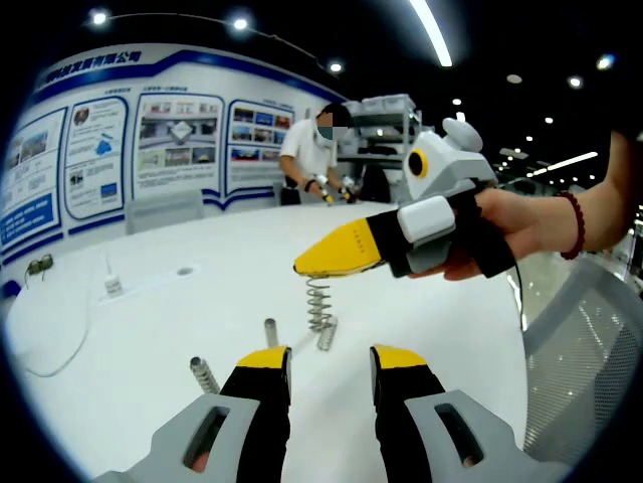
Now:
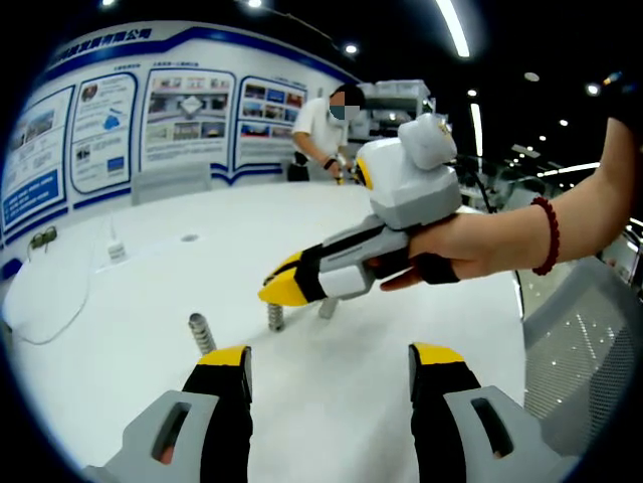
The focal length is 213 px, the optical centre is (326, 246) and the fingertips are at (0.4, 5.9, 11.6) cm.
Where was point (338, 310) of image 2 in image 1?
[335, 342]
